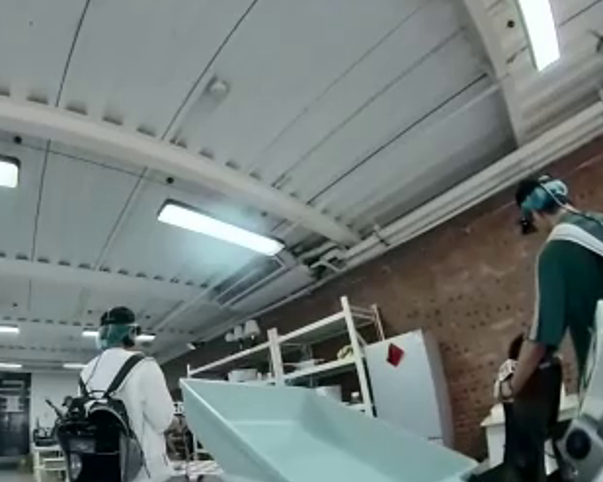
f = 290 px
For the spot at <307, 276> versus the spot at <377, 401>, the deeper object is the spot at <307, 276>.
From the lens, the spot at <336, 356> is about 347 cm away.
Looking through the camera, the spot at <75, 174> is about 187 cm away.
